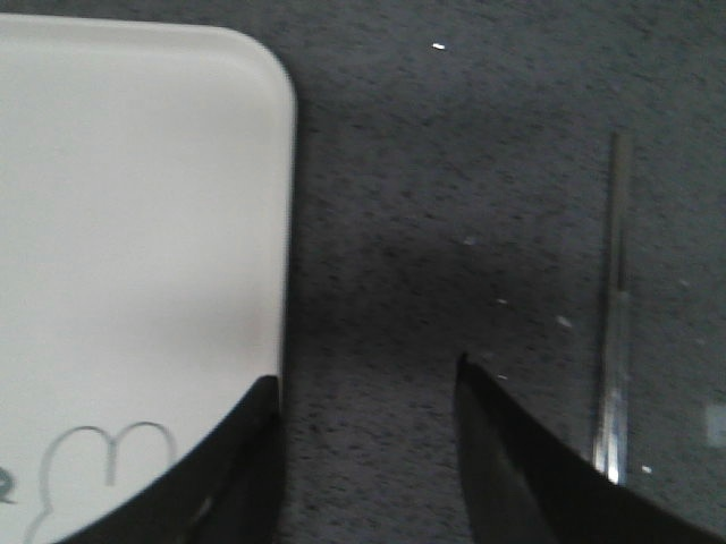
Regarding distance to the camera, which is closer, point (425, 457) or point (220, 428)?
point (220, 428)

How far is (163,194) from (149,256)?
26 mm

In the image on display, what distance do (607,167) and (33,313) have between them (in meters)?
0.254

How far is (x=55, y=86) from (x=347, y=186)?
0.406ft

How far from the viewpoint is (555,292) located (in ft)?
0.833

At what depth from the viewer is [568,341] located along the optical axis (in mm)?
253

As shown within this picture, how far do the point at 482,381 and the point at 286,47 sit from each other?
188mm

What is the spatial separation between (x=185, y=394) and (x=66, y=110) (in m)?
0.123

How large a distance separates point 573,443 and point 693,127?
0.162 meters

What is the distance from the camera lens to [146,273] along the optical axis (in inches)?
8.87

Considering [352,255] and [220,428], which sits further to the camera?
[352,255]

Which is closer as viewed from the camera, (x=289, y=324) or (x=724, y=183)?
(x=289, y=324)

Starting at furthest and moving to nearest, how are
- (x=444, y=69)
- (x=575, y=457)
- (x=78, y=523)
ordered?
(x=444, y=69), (x=78, y=523), (x=575, y=457)

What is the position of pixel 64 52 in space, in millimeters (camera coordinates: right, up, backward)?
(-119, 83, -227)

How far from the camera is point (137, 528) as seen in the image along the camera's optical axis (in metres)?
0.065

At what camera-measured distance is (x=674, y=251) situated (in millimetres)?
265

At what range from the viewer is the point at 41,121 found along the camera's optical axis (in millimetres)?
224

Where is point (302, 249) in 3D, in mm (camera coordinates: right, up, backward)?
(-24, 4, -237)

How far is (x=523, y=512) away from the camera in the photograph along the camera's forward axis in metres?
0.071

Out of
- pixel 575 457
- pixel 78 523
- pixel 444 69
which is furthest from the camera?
pixel 444 69

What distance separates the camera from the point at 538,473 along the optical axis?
0.075 m

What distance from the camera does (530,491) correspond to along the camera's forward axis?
71 mm

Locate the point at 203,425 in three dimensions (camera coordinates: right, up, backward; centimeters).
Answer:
(-6.2, -6.6, -22.4)
